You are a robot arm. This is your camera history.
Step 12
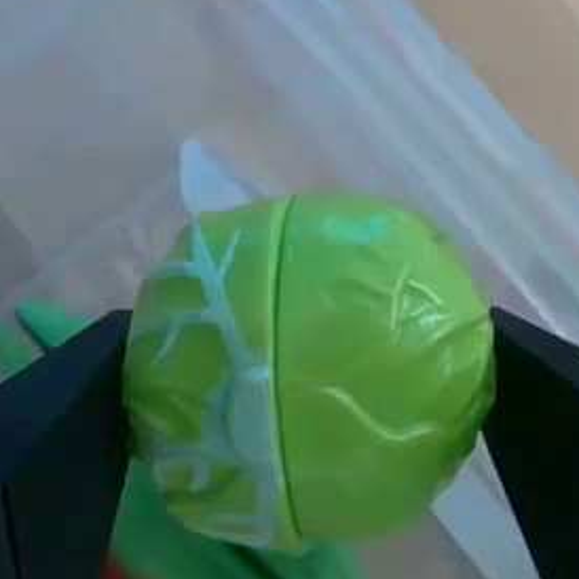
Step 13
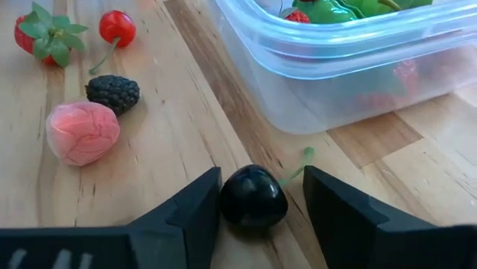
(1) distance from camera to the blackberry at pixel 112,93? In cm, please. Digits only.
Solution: 12.9
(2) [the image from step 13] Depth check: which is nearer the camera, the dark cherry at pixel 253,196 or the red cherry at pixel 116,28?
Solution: dark cherry
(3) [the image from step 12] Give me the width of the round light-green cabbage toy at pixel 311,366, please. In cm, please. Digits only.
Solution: 4.8
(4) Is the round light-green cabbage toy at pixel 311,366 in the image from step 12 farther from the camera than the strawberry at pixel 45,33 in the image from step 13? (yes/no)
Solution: No
